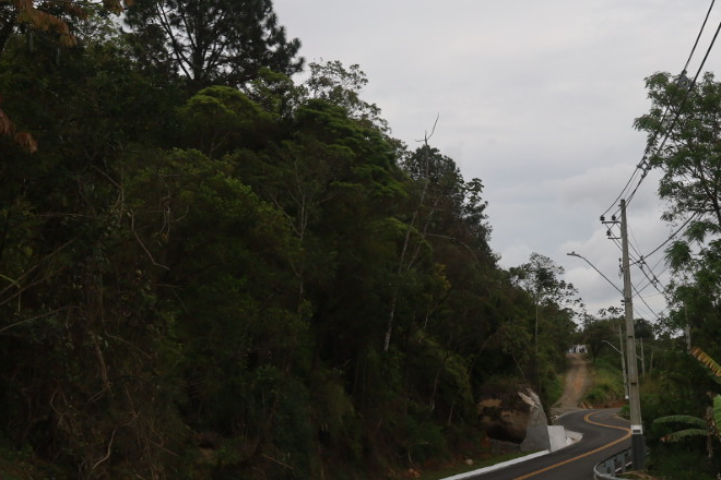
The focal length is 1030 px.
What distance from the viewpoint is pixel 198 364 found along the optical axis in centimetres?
2625

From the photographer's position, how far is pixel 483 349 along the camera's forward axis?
198ft

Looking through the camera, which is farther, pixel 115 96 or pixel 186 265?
pixel 186 265

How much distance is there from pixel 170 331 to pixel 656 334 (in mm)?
23560

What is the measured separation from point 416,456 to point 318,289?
14525 mm

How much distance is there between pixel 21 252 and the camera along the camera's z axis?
662 inches

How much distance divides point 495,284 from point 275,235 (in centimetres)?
2902

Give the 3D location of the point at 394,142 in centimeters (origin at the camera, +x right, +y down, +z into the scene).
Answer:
(166, -450, 4731)

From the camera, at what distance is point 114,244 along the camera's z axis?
708 inches

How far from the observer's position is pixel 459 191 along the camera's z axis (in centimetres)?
5940

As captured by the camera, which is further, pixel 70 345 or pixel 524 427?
pixel 524 427

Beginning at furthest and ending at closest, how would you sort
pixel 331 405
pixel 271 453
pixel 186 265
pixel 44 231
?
pixel 331 405
pixel 271 453
pixel 186 265
pixel 44 231

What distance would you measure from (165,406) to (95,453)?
12.8 feet

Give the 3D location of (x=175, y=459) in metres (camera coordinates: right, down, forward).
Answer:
(-3.78, 4.59, 22.74)

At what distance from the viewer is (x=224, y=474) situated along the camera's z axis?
2966 cm

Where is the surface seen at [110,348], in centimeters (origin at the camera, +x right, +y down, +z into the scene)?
(-408, 179, 1816)

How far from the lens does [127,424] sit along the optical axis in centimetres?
1840

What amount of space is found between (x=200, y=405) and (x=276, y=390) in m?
3.39

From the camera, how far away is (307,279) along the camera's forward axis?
36599 mm

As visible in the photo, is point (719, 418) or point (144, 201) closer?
point (144, 201)

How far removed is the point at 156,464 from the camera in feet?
63.5

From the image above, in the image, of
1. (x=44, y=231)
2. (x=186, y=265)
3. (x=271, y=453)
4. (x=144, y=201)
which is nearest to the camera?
(x=44, y=231)

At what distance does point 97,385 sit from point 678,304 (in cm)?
2586
